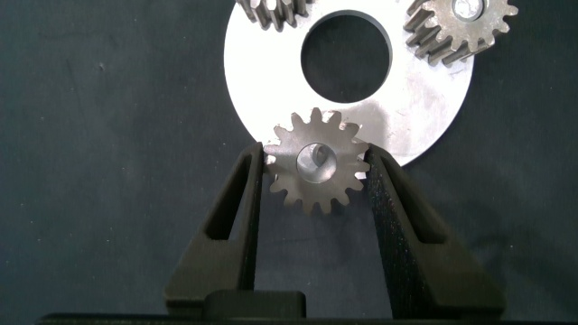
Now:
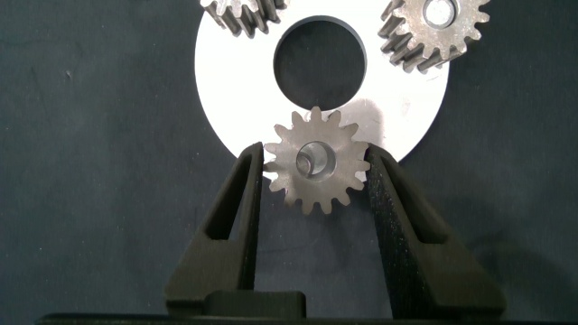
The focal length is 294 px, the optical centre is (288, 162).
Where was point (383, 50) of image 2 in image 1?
[408, 43]
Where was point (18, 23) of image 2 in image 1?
[56, 17]
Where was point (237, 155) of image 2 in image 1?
hidden
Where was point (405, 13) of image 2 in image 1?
[434, 7]
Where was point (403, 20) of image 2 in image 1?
[432, 13]
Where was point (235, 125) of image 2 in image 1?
[262, 116]
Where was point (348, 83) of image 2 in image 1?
[373, 76]
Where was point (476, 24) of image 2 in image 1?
[504, 17]
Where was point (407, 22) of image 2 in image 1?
[436, 15]
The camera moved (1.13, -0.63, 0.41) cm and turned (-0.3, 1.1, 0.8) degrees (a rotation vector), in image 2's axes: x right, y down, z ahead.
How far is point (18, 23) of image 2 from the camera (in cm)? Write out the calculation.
Same point in image 1: (56, 17)
Lens distortion: small
With the camera's turn undone = (56, 17) rotated by (0.3, -1.1, -0.8) degrees = (44, 16)
Shift in x = 44 - 18 = 26 px
Pixels from centre = 44 - 288 = -244 px
Depth = (focal length · move right - pixels from centre · move ahead) / shift = (294 · 1.13 - (-244) · 0.41) / 26 = (332.22 - (-100.04)) / 26 = 432.26 / 26 = 16.6 cm
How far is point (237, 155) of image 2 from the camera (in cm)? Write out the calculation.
Same point in image 1: hidden, so can't triangulate
Depth ≈ 16.4 cm
